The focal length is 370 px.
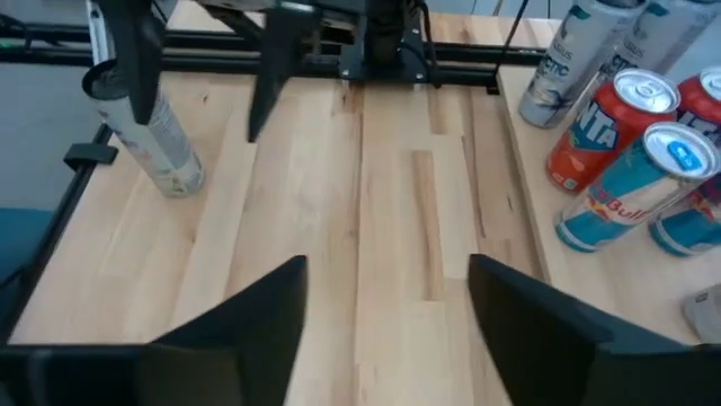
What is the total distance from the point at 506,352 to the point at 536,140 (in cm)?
41.8

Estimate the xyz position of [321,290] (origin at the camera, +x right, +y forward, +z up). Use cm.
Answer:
(-3.8, 38.6, -9.1)

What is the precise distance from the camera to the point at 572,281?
0.352 meters

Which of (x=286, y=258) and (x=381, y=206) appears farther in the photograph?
(x=381, y=206)

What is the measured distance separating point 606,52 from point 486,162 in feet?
0.568

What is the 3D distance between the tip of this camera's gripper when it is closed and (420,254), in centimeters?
31.0

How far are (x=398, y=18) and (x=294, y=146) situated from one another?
0.214 m

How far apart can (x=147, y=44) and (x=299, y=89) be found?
33.2 cm

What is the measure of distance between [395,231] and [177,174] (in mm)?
252

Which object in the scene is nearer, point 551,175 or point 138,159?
point 138,159

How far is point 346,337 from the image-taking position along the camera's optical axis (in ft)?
1.190

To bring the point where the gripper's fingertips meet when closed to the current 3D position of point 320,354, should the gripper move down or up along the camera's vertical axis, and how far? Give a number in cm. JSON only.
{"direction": "down", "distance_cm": 12.7}

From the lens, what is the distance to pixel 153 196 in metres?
0.436

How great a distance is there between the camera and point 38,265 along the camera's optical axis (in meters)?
0.388

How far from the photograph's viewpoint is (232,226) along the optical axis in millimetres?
421

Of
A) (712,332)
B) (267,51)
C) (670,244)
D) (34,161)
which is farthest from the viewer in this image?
(34,161)

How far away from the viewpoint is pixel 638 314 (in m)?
0.337

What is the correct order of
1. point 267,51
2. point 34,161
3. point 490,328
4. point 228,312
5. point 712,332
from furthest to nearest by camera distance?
point 34,161 → point 712,332 → point 267,51 → point 490,328 → point 228,312

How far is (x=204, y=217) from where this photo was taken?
425mm

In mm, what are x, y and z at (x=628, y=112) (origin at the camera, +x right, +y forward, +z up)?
(231, 308, 78)

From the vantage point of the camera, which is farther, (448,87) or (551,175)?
(448,87)

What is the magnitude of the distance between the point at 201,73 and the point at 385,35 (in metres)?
0.281

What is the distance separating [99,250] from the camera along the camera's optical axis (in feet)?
1.309

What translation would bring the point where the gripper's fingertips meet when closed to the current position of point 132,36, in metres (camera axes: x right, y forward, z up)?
(-0.138, 0.095, 0.113)

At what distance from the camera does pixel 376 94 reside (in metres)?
0.538

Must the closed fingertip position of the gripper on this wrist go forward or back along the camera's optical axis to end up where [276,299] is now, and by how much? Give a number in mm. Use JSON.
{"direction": "back", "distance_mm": 33}

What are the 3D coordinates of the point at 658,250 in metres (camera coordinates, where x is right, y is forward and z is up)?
(0.309, 0.371, -0.048)
